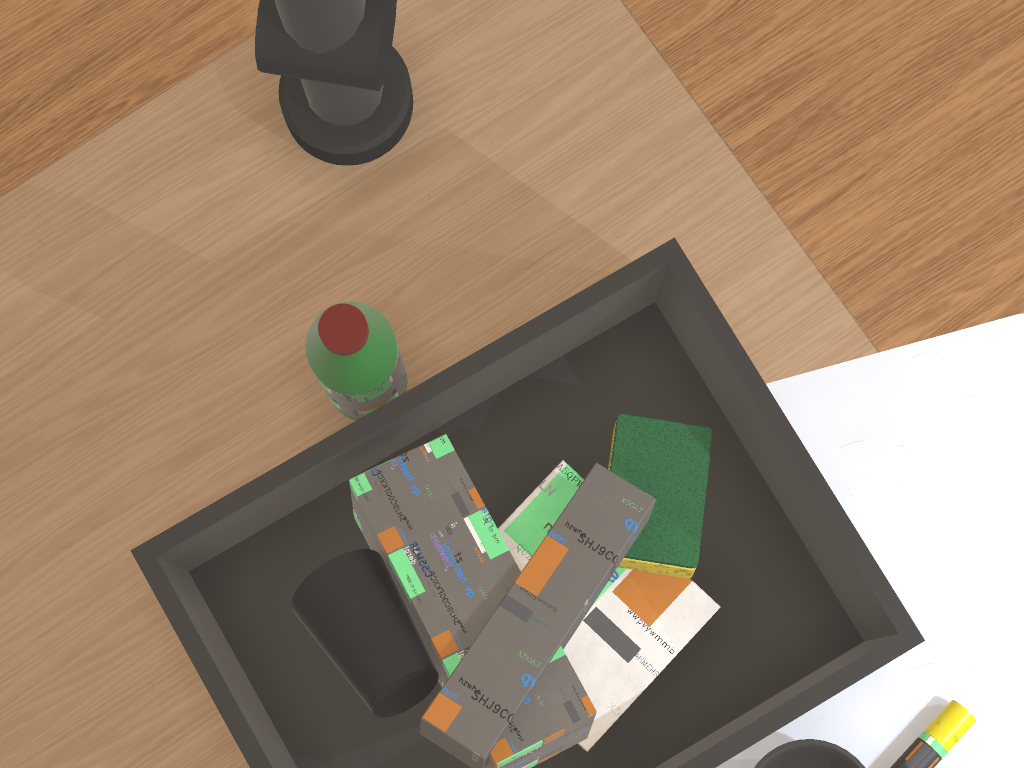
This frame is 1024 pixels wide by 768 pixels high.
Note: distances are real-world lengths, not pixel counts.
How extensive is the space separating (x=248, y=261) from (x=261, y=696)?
1.005 ft

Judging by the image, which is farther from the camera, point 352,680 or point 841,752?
point 841,752

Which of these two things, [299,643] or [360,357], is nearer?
[360,357]

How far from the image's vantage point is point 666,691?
1265mm

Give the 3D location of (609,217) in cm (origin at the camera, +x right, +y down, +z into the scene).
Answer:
(7.0, -11.9, 132.8)

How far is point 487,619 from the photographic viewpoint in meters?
1.140

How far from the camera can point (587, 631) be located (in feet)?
3.990

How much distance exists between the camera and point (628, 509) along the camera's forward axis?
1.170 meters

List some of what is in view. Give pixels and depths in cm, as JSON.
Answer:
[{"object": "sponge", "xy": [673, 484], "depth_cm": 121.9}, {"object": "bottle", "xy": [356, 358], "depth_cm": 114.9}]

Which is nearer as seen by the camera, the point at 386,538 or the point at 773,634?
the point at 386,538

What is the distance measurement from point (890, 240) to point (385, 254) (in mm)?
917

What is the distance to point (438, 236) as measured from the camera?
1326mm

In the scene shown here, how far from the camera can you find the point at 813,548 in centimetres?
126.1

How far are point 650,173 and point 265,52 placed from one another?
12.16 inches

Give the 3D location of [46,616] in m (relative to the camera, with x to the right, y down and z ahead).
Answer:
(-0.321, 0.160, 1.279)

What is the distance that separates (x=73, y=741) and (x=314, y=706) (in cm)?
16.6

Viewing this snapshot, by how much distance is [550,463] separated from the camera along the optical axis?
1.293 m

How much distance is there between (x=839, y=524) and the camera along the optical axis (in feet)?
3.832
